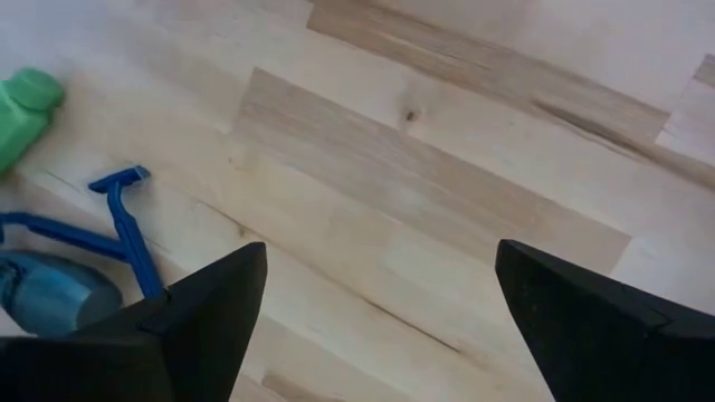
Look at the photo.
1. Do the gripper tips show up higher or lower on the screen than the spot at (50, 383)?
The gripper tips are higher in the shot.
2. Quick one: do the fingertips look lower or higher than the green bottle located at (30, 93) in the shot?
The fingertips are lower in the shot.
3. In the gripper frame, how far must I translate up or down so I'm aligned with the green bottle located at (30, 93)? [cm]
Shift 3.9 cm up.
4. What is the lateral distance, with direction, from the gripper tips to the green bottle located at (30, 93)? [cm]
Just about 22.2 cm to the left.
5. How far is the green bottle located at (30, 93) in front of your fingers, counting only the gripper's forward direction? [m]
0.147 m in the pointing direction.
